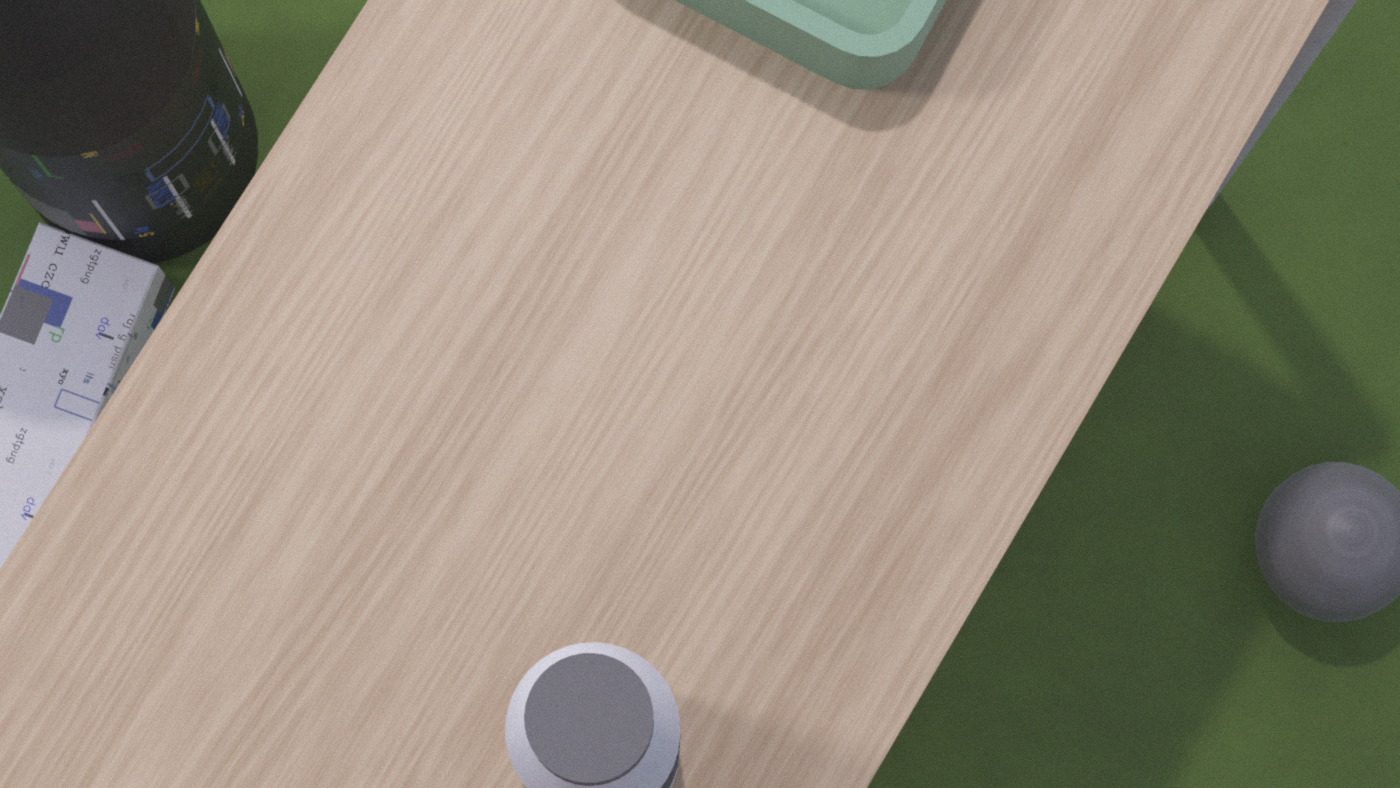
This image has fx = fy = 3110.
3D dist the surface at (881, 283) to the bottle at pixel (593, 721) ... 0.194 metres.
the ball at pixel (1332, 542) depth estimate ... 1.073 metres.
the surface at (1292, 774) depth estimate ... 1.114 metres.
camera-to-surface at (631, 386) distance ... 0.855 metres.
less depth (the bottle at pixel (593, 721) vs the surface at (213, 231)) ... The bottle at pixel (593, 721).
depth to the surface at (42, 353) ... 1.097 metres.
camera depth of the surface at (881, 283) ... 0.861 metres.
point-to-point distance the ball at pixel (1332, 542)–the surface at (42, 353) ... 0.456 metres.
